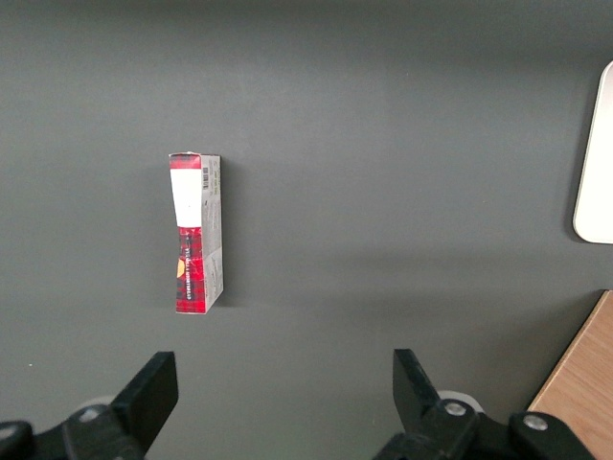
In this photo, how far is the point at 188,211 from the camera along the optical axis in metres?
0.445

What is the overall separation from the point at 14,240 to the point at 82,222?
0.108m

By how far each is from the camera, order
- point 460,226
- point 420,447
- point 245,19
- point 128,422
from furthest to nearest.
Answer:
point 460,226 > point 245,19 > point 128,422 > point 420,447

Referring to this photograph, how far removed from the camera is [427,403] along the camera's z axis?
0.337 feet

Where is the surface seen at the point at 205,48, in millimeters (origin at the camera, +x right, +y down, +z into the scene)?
(-139, -250, 495)

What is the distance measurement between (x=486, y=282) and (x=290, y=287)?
0.296 meters

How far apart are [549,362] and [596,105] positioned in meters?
0.389

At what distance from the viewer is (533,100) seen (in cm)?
50.5

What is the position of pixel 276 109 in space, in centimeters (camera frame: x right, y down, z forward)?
(-4.5, -17.2, 51.0)

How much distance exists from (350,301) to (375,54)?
13.89 inches

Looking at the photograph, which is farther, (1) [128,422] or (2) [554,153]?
(2) [554,153]

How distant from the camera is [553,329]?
22.67 inches

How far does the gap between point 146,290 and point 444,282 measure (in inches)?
17.91

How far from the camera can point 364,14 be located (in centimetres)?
48.4

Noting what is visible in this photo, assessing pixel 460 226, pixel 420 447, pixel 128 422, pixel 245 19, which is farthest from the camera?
pixel 460 226

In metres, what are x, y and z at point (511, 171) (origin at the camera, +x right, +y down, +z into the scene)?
(0.288, -0.091, 0.526)

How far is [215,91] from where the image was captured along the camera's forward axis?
1.659 ft

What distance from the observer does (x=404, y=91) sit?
19.82 inches

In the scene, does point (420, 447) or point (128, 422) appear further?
point (128, 422)

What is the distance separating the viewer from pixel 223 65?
0.499m

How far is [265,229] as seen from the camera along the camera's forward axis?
1.793ft

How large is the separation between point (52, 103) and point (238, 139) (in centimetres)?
26.1

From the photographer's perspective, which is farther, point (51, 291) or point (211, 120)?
point (51, 291)
